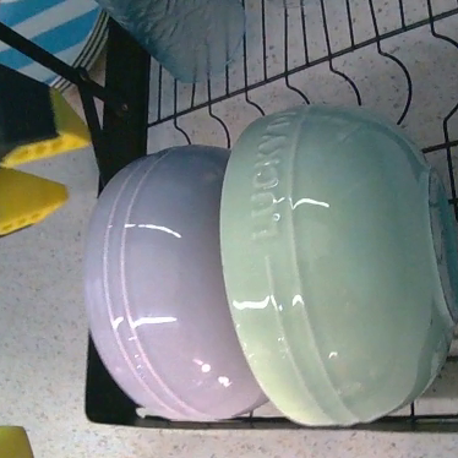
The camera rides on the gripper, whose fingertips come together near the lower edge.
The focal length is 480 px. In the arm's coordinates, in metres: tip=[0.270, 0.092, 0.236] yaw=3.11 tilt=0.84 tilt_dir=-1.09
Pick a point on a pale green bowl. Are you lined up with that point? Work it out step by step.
Pale green bowl: pixel (343, 288)
Spot straight below the gripper: (449, 410)
Error right in the image ≈ -0.009 m
Error up in the image ≈ 0.047 m
Image right, in the arm's axes = (cos(yaw), sin(yaw)) = (cos(3.11), sin(3.11)) = (-1.000, 0.032)
Image up, in the arm's axes = (-sin(yaw), cos(yaw)) = (-0.032, -1.000)
Move = error right × image right + error up × image up = -0.009 × (-1.000, 0.032) + 0.047 × (-0.032, -1.000) = (0.007, -0.047) m
Goal = tip + move = (0.270, 0.092) + (0.007, -0.047) = (0.277, 0.045) m
Length of the move = √(0.007² + (-0.047)²) = 0.048 m
Lined up (within 0.02 m)? 0.048 ≥ 0.02, so no
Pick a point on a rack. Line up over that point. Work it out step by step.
Rack: pixel (403, 45)
Spot straight below the gripper: (449, 410)
Error right in the image ≈ -0.005 m
Error up in the image ≈ 0.247 m
Image right, in the arm's axes = (cos(yaw), sin(yaw)) = (cos(3.11), sin(3.11)) = (-1.000, 0.032)
Image up, in the arm's axes = (-sin(yaw), cos(yaw)) = (-0.032, -1.000)
Move = error right × image right + error up × image up = -0.005 × (-1.000, 0.032) + 0.247 × (-0.032, -1.000) = (-0.003, -0.247) m
Goal = tip + move = (0.270, 0.092) + (-0.003, -0.247) = (0.267, -0.155) m
Length of the move = √((-0.003)² + (-0.247)²) = 0.247 m
Lined up to begin with (within 0.02 m)? 0.247 ≥ 0.02, so no
